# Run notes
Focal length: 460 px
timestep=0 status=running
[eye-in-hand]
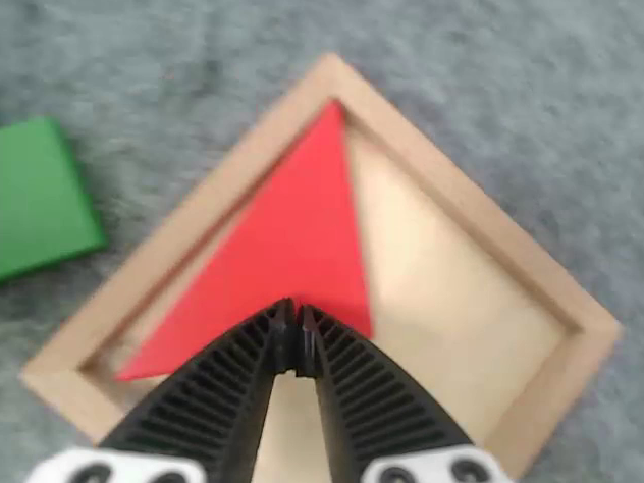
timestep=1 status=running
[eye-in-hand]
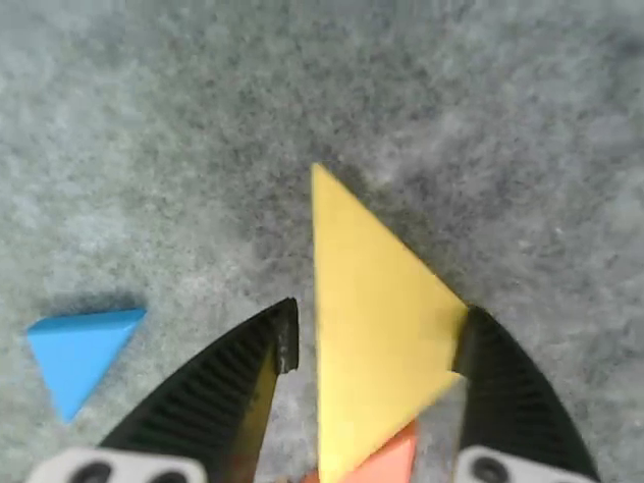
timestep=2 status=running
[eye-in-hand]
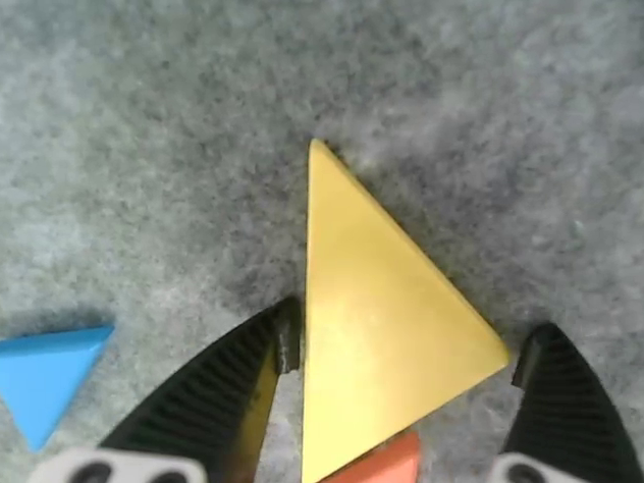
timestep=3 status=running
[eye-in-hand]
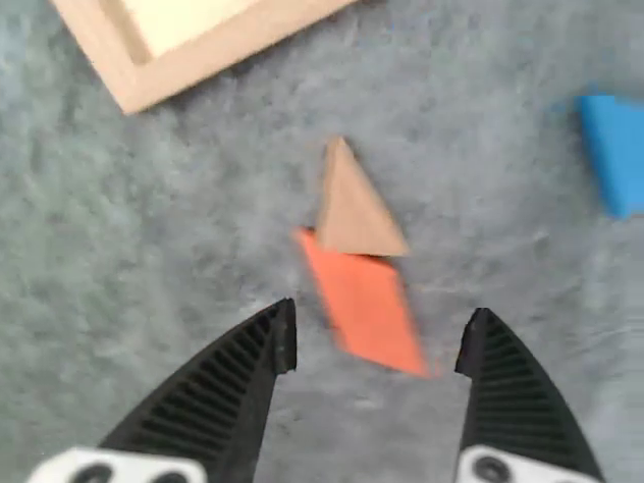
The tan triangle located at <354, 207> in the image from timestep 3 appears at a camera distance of fifteen centimetres.
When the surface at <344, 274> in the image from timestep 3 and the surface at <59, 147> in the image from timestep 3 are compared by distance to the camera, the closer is the surface at <59, 147> in the image from timestep 3.
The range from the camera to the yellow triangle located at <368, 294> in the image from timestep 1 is eleven centimetres.
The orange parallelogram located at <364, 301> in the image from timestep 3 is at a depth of seventeen centimetres.
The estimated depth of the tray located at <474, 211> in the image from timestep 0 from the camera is fifteen centimetres.
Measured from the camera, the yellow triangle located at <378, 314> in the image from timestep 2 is eleven centimetres away.
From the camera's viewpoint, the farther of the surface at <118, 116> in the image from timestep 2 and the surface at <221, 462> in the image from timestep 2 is the surface at <118, 116> in the image from timestep 2.
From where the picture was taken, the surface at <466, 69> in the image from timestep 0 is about sixteen centimetres away.
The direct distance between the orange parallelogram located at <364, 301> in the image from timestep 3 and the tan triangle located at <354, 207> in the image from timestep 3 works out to four centimetres.
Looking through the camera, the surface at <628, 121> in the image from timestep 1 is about eleven centimetres away.
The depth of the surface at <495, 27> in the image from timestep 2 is nine centimetres.
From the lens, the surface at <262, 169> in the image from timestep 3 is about fifteen centimetres away.
